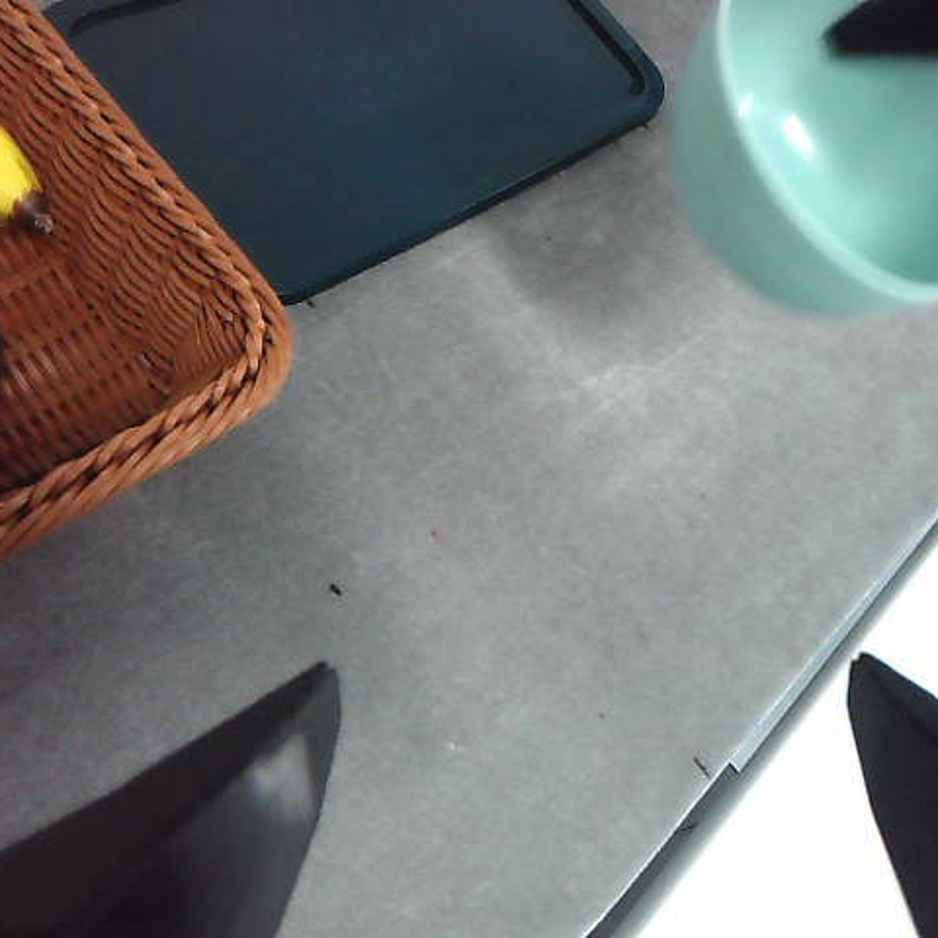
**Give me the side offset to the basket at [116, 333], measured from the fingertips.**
left: 177 mm

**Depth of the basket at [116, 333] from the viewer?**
326 mm

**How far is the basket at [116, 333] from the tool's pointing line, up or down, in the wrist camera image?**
up: 4 mm

